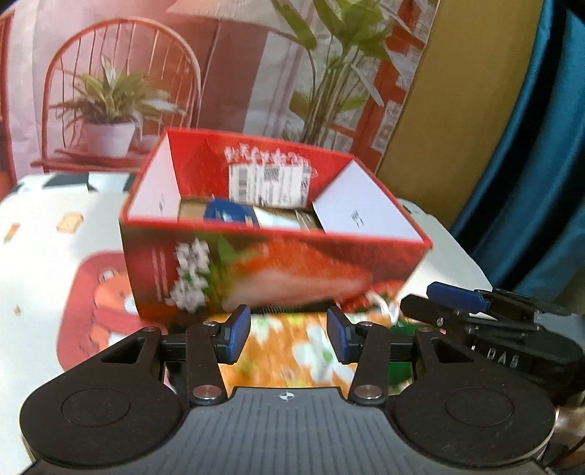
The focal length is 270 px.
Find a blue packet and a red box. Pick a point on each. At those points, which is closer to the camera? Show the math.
Blue packet: pixel (229, 213), depth ≈ 36.0 cm
Red box: pixel (274, 270), depth ≈ 24.3 cm
Depths: 24.3 < 36.0
Answer: red box
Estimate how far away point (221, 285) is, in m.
0.242
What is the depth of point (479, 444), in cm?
3.4
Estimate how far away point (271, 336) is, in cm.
20.4
